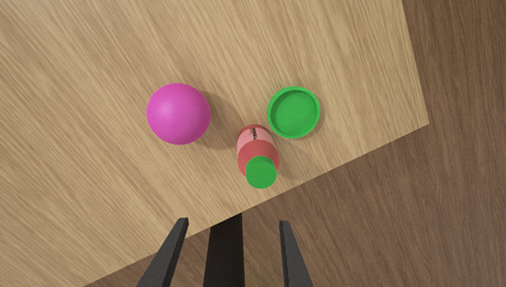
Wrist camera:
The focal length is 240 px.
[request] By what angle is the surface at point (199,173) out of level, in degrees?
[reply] 0 degrees
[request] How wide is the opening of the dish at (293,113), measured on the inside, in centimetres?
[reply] 5.8cm
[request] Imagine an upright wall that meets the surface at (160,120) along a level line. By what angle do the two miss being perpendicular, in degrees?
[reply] 22 degrees
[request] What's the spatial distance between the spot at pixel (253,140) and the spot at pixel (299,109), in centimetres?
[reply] 8.4cm
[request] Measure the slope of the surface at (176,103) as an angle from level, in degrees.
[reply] 35 degrees
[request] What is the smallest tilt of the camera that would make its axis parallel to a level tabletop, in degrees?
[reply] 68 degrees
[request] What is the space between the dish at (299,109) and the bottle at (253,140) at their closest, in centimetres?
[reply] 0.6cm
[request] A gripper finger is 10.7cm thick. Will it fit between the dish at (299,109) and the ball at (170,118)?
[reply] no
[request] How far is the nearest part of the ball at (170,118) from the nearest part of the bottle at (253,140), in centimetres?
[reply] 4.0cm
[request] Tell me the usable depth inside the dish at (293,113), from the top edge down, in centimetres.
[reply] 1.0cm
